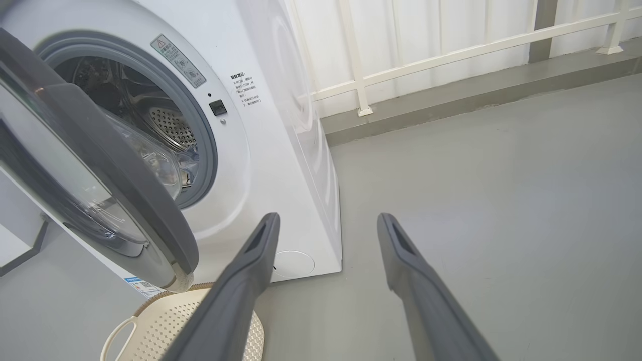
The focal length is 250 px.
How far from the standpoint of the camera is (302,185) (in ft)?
1.41

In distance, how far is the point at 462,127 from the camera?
983mm

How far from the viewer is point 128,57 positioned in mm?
327

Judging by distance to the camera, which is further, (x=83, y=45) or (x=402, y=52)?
(x=402, y=52)

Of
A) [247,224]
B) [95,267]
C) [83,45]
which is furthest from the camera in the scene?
[95,267]

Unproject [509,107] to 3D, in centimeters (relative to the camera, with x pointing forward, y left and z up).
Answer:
(101.0, -78.8, 31.2)

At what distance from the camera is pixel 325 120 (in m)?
1.21

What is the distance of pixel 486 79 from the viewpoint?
1.12 meters

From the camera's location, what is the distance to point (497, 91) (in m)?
1.01

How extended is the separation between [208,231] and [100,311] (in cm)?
58.8

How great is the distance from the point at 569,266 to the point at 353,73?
96.6 cm

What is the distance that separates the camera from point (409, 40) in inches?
40.59

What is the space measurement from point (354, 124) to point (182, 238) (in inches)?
37.46

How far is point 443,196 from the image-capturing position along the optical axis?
0.70m

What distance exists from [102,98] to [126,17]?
363 mm

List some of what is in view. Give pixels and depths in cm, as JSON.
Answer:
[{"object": "basket", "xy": [166, 321], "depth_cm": 52.9}, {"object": "white railing", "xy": [452, 56], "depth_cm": 103.3}]

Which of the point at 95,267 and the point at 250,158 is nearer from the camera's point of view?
the point at 250,158

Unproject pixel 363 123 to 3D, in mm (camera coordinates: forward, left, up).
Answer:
(1094, -186, 255)
